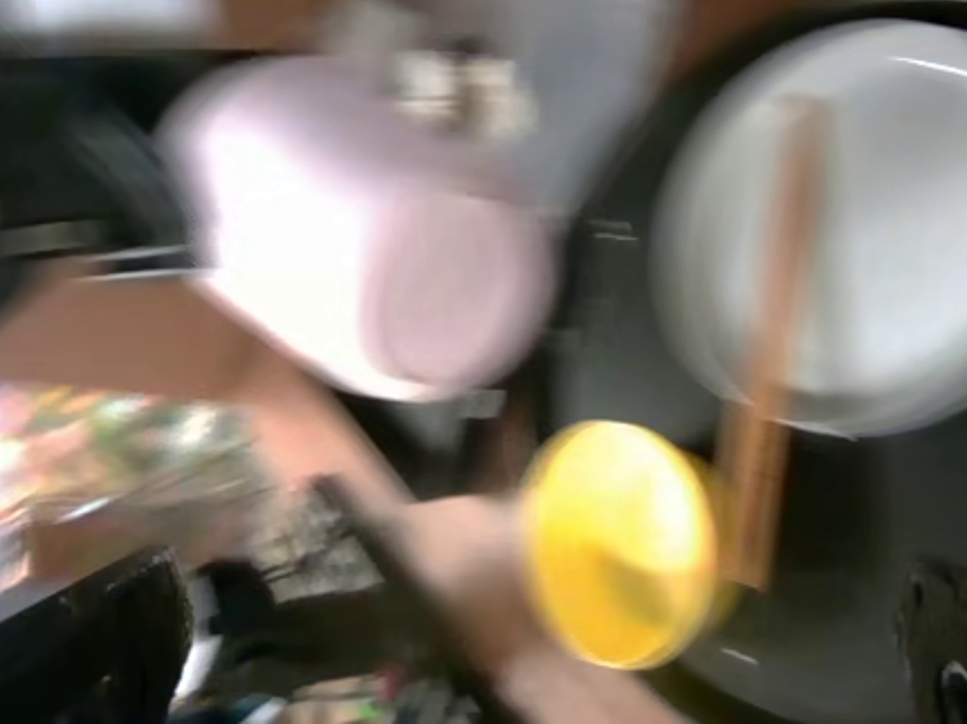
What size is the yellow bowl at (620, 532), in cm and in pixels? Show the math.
True size ~ 11.9 cm
Edges: (619, 424), (619, 666)
Apparent size = 666 - 424 = 242 px
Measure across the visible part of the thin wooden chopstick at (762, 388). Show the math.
True size ~ 24.5 cm
Edges: (737, 581), (800, 99)
Apparent size = sqrt((800 - 737)**2 + (581 - 99)**2) = 486 px
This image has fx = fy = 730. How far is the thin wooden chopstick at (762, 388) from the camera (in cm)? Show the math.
Distance = focal length * true size / apparent size = 730 * 24.5 / 486 = 36.8 cm
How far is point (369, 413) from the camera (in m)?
0.652
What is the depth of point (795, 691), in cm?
33.3
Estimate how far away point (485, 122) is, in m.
0.571
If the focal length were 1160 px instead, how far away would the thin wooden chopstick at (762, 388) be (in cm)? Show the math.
Distance = focal length * true size / apparent size = 1160 * 24.5 / 486 = 58.5 cm
